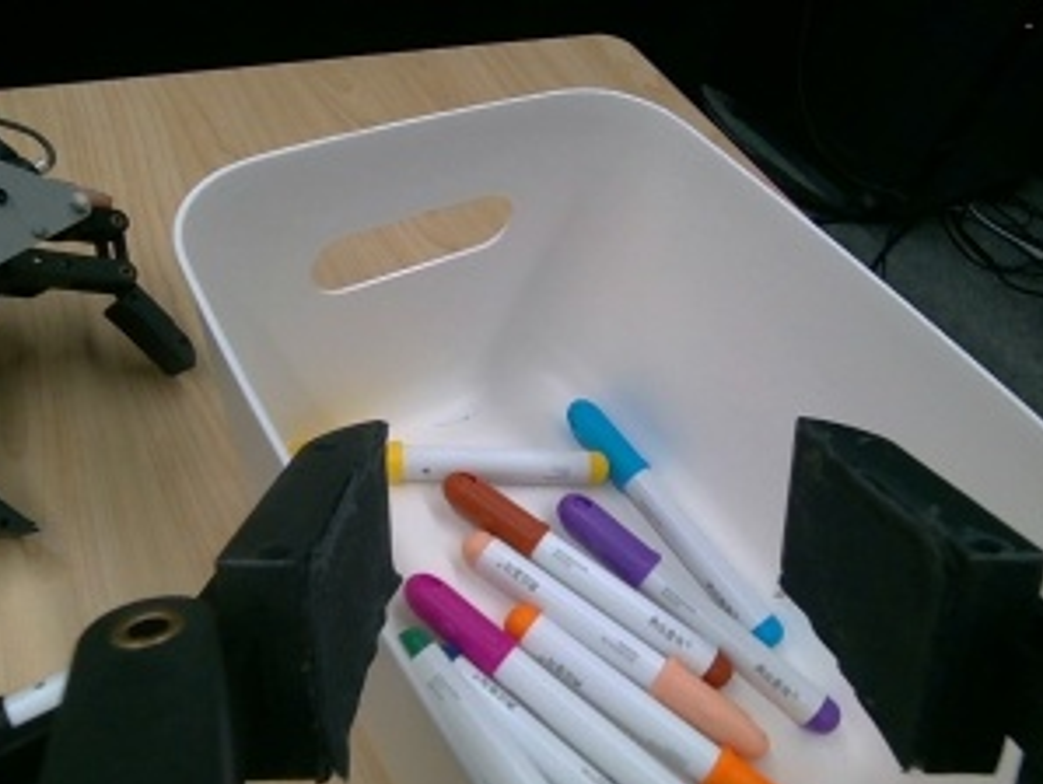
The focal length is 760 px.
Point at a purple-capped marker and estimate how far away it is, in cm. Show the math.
Position in the image: (645, 568)
Endpoints: (565, 502), (835, 724)
Apparent size = sqrt((835 - 565)**2 + (724 - 502)**2) = 350 px
True size ~ 13.3 cm
Distance from the camera = focal length * true size / apparent size = 760 * 13.3 / 350 = 28.9 cm
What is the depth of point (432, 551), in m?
0.31
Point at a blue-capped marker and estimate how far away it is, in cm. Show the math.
Position in the image: (593, 428)
Endpoints: (571, 404), (776, 643)
Apparent size = sqrt((776 - 571)**2 + (643 - 404)**2) = 315 px
True size ~ 13.4 cm
Distance from the camera = focal length * true size / apparent size = 760 * 13.4 / 315 = 32.3 cm
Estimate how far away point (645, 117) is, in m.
0.28
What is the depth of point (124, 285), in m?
0.32
